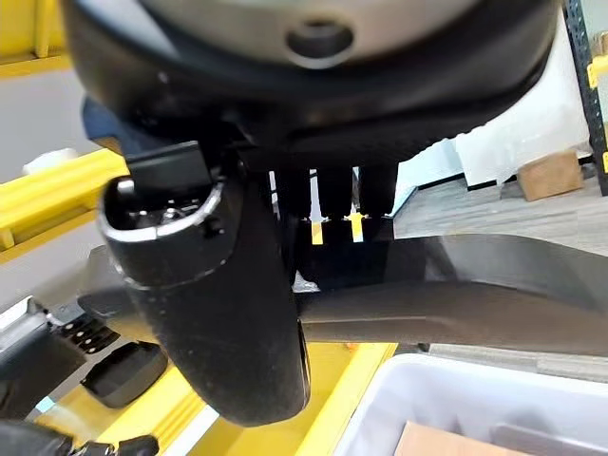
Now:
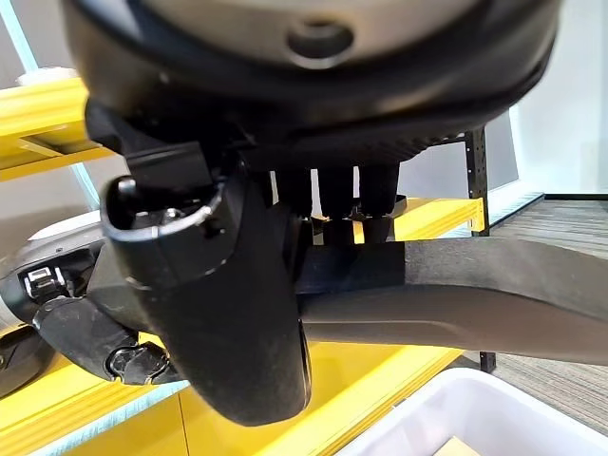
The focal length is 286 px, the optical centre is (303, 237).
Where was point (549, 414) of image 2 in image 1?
[462, 368]
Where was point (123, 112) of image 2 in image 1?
on the gripper
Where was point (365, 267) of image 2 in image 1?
on the gripper
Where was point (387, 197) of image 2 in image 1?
on the gripper
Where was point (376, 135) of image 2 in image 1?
on the gripper
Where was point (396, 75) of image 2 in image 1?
on the gripper
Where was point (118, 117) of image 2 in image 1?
on the gripper
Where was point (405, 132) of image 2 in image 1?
on the gripper
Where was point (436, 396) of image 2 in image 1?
[382, 392]
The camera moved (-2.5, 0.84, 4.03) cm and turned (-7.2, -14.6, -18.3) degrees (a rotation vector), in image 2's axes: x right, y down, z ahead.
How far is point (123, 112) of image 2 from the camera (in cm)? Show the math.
In image 1: it moves with the camera, so can't triangulate
Depth by eye ≈ 5.5 cm
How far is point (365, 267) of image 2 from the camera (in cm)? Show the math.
In image 1: it moves with the camera, so can't triangulate
Depth by eye ≈ 8.6 cm
